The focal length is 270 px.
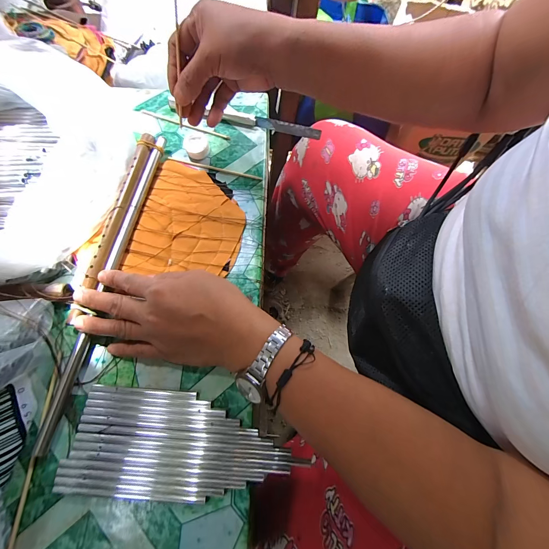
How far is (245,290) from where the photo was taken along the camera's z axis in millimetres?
287

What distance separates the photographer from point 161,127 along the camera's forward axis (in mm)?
366

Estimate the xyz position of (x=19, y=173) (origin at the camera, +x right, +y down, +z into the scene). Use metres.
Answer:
(-0.272, -0.107, 0.289)

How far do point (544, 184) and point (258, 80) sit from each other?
247 mm

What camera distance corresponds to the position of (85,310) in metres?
0.264

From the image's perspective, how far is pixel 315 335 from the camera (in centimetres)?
87.4

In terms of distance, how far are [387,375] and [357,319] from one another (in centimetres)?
7.4

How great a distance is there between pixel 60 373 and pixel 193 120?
0.293 meters

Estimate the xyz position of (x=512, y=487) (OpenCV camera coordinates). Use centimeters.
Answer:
(15.0, 13.4, 17.1)

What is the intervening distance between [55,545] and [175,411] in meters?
0.128

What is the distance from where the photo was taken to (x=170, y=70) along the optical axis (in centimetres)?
27.1

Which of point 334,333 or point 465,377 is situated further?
point 334,333

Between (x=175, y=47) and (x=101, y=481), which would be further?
(x=175, y=47)

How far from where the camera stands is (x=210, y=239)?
0.301m

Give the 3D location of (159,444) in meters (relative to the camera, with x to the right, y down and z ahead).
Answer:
(-0.100, 0.148, 0.237)

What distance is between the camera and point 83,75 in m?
0.325

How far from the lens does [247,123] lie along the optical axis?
36.2cm

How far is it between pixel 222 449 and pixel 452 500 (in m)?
0.169

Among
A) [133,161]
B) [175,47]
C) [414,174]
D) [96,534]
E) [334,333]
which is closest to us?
[96,534]

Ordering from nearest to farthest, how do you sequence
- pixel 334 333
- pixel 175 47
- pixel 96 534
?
pixel 96 534
pixel 175 47
pixel 334 333

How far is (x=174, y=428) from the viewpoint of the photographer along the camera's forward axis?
0.791 feet

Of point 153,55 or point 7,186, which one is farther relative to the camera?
point 153,55

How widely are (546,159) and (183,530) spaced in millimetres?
376
